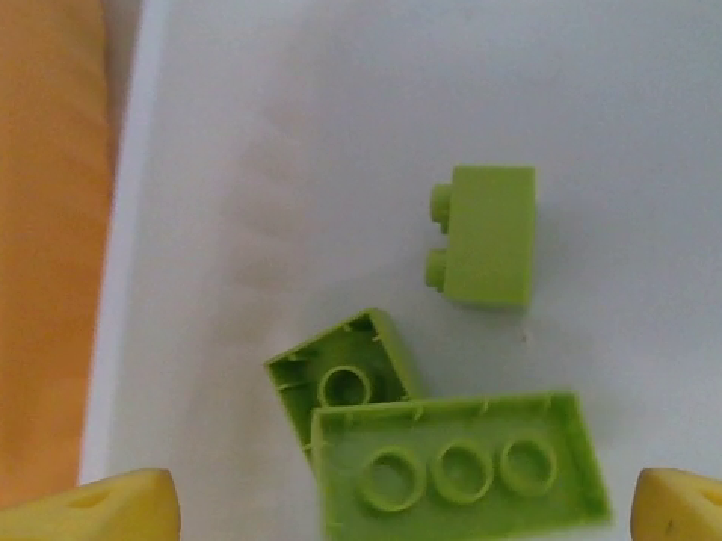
distance camera the oblong lime studded brick at [456, 476]
Options: 5cm | 3cm | 12cm | 8cm
-> 12cm
Estimate the camera's range to the spot at pixel [476, 523].
Options: 5cm | 11cm | 8cm
-> 11cm
farther from camera: the spot at pixel [450, 485] than the spot at pixel [53, 46]?
Options: No | Yes
-> No
Checking: how far is the spot at pixel [50, 165] from my camera right now?
Options: 24cm | 11cm | 36cm | 16cm
-> 16cm
